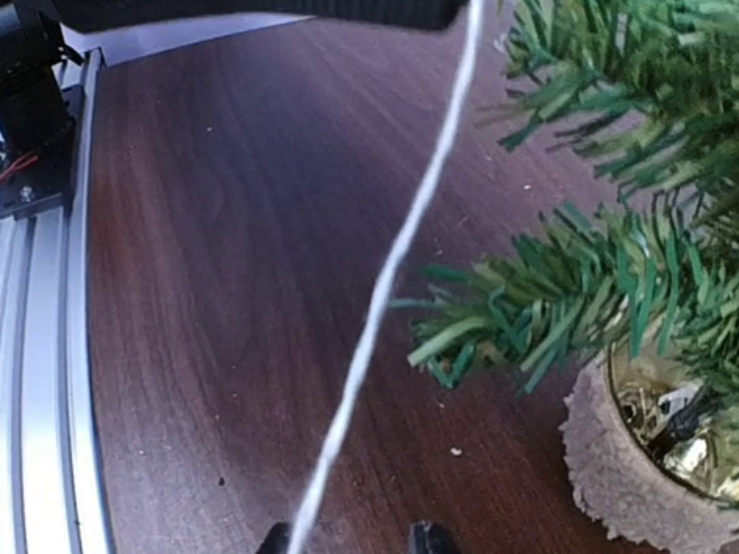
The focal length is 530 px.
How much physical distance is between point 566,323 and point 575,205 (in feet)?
0.88

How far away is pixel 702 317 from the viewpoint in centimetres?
10.7

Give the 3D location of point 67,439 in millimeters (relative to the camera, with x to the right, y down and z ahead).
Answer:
(-145, 79, 219)

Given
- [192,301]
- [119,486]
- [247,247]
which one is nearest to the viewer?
[119,486]

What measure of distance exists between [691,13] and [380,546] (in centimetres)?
20.3

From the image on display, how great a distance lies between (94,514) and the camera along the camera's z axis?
195 mm

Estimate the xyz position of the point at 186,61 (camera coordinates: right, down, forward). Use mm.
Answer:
(-188, -223, 496)

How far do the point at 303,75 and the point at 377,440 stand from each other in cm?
35.3

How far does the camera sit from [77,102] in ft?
1.39

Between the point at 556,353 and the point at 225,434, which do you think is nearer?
the point at 556,353

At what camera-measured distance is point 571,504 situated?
202mm

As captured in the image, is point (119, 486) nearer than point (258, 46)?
Yes

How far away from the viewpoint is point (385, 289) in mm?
285

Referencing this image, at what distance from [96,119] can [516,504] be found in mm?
450

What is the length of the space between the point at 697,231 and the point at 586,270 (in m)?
0.03

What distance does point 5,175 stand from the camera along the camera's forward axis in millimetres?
348

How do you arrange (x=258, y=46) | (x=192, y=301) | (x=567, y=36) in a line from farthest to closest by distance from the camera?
1. (x=258, y=46)
2. (x=192, y=301)
3. (x=567, y=36)

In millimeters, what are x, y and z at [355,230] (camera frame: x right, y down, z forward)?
(-8, -28, 317)

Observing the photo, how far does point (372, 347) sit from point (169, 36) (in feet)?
1.53

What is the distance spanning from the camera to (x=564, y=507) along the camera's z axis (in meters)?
0.20

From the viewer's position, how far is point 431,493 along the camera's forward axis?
20.9 centimetres

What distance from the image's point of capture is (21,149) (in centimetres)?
36.1

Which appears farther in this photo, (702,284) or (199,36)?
(199,36)
